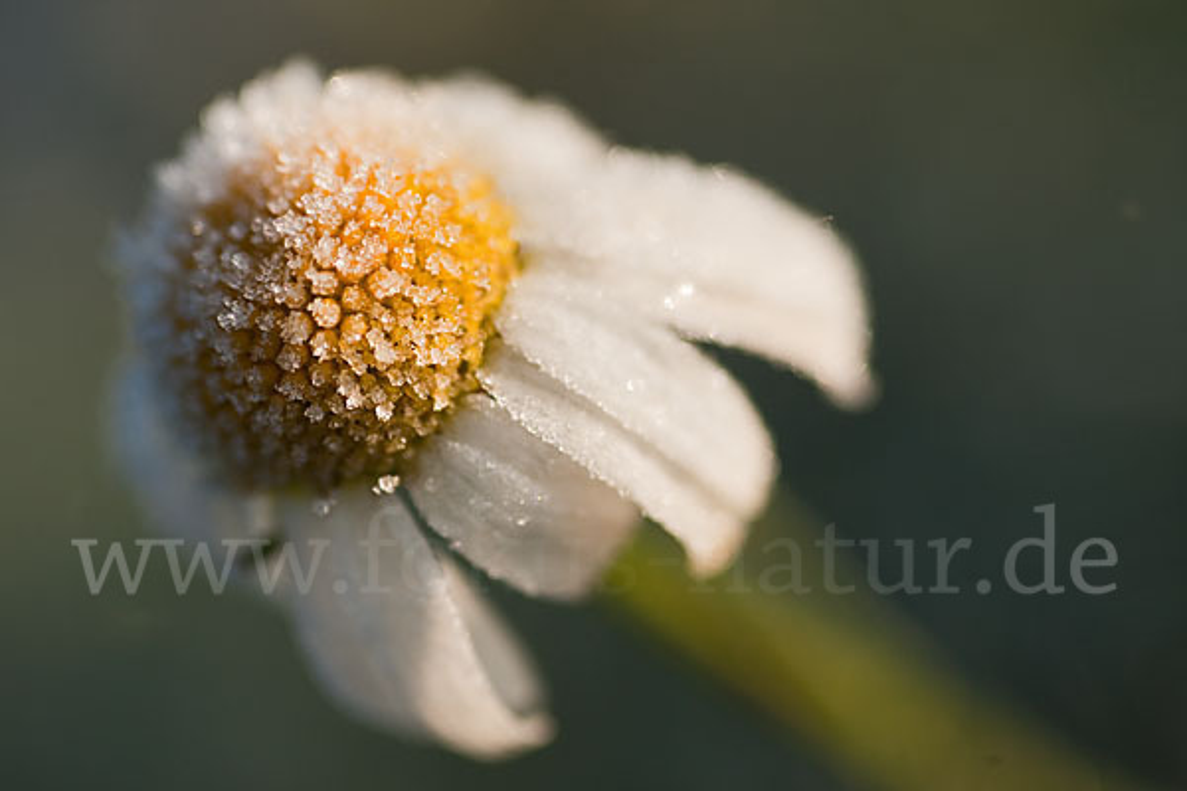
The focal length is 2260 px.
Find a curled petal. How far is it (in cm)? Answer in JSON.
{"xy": [723, 263], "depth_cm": 4.7}
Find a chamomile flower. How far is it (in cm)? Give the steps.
Position in the image: (456, 366)
Edges: (123, 372), (865, 366)
Size in pixels = √((865 - 123)² + (372 - 366)²) = 742 px
True size ≈ 1.5 cm
Depth = focal length · true size / size in pixels = 2260 · 1.5 / 742 = 4.6 cm
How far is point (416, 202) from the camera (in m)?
0.043
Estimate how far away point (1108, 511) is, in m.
0.062
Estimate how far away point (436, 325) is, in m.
0.043
